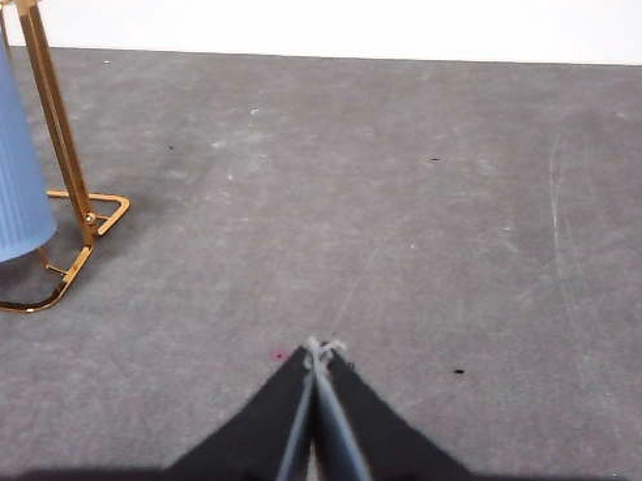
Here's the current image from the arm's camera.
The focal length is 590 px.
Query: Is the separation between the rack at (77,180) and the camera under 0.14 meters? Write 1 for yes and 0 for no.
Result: 0
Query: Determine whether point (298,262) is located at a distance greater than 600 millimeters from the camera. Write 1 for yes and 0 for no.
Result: 0
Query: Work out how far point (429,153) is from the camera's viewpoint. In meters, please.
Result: About 0.497 meters.
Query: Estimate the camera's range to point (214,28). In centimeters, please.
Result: About 72.3 centimeters.
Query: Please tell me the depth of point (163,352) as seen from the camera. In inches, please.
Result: About 11.6 inches.
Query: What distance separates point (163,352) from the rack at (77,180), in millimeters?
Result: About 127 millimeters.
